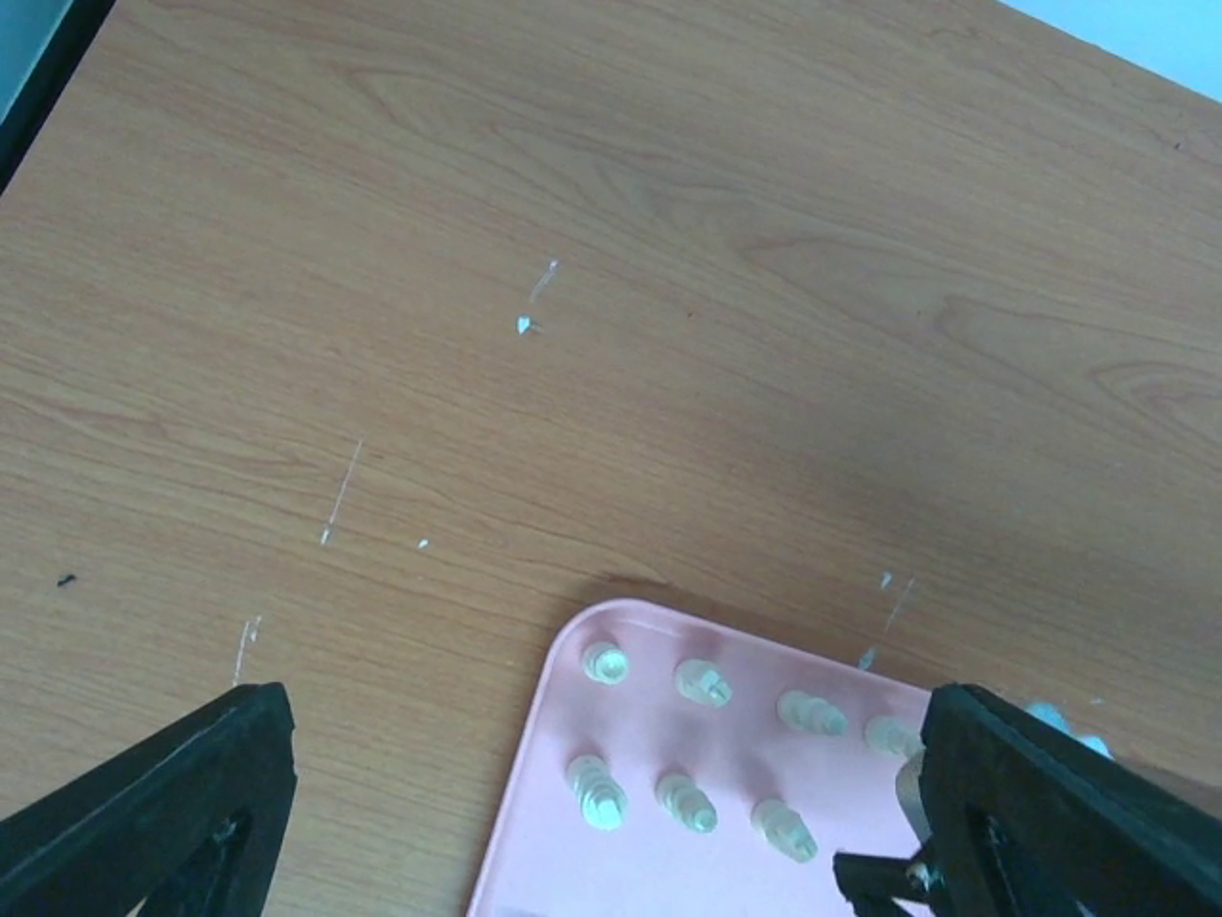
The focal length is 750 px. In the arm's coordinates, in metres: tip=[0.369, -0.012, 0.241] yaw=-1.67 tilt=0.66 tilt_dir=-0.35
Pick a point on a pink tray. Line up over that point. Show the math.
Pink tray: at (548, 868)
Spot straight below the gripper: (506, 651)
Gap right in the image ≈ 0.018 m
Gap up in the image ≈ -0.085 m
Image right, in the arm's axes = (cos(yaw), sin(yaw)) = (cos(-1.67), sin(-1.67)) = (-0.099, -0.995)
Image up, in the arm's axes = (-sin(yaw), cos(yaw)) = (0.995, -0.099)
Move = gap right · image right + gap up · image up = 0.018 · (-0.099, -0.995) + (-0.085) · (0.995, -0.099) = (-0.086, -0.009) m
Goal = tip + move = (0.369, -0.012) + (-0.086, -0.009) = (0.283, -0.021) m
Distance to move = √((-0.086)² + (-0.009)²) = 0.086 m
Lined up already (within 0.02 m)? 0.086 ≥ 0.02, so no
